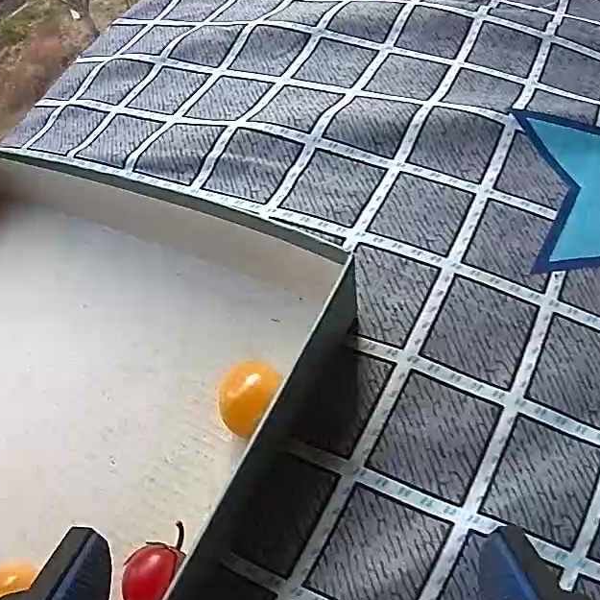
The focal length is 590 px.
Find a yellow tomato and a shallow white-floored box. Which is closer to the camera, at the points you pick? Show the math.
Yellow tomato: at (248, 396), depth ~ 18.3 cm
Shallow white-floored box: at (155, 228), depth ~ 22.7 cm
Depths: 18.3 < 22.7
Closer to the camera: yellow tomato
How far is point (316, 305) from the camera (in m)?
0.213
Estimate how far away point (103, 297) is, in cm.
22.9
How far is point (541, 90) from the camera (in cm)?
24.6
